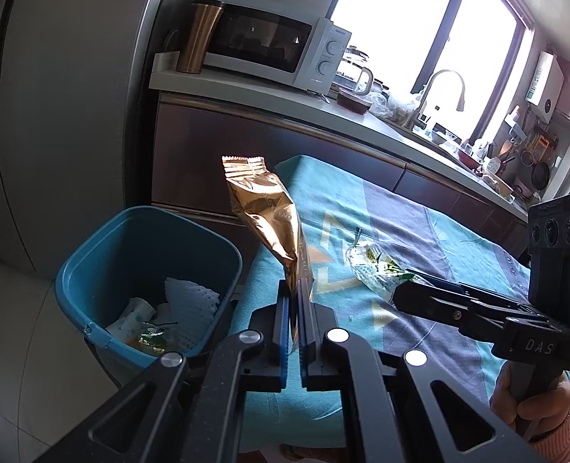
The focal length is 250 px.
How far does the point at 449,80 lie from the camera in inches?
35.09

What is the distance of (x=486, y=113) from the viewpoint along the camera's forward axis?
1277mm

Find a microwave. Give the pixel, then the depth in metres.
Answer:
[273,47], 0.585 metres

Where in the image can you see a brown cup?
(199,35)

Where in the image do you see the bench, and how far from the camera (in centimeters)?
(445, 244), 42.4 centimeters

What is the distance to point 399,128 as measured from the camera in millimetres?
1058

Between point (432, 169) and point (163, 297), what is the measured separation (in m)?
0.84

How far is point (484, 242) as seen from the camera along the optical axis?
508 millimetres

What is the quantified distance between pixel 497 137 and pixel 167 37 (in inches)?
78.61

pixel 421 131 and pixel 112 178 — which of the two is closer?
pixel 112 178

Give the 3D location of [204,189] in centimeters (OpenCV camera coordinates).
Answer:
(-22.1, -11.4, 66.0)

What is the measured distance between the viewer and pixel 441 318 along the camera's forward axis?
113 millimetres

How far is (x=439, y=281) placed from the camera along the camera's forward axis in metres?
0.16

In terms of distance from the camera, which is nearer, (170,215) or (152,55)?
(170,215)

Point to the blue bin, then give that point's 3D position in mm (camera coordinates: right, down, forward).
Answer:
(96, 256), at (-238, 34, 254)

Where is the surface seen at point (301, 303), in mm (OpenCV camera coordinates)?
(7, 30, 101)

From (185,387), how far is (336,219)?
1.006 ft

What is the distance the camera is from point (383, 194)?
0.48 metres

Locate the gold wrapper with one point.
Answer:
(265,211)

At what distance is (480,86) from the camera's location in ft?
3.76

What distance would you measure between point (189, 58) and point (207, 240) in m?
0.47
